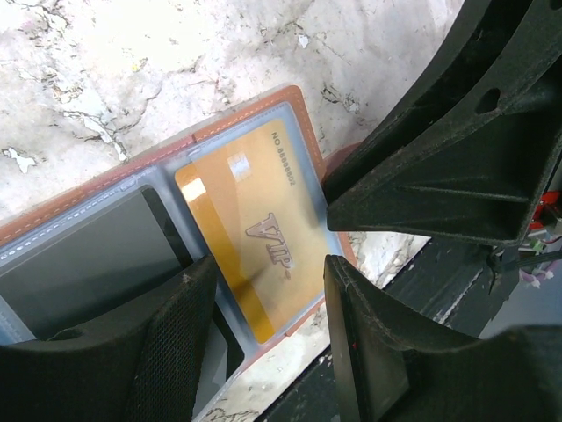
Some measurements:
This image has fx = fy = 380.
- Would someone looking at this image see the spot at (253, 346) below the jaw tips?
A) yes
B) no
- A) yes
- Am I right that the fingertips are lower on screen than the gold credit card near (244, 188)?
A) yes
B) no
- A) yes
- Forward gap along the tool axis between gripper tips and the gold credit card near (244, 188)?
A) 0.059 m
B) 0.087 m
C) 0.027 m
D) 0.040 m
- C) 0.027 m
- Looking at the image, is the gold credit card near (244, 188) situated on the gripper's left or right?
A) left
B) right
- A) left
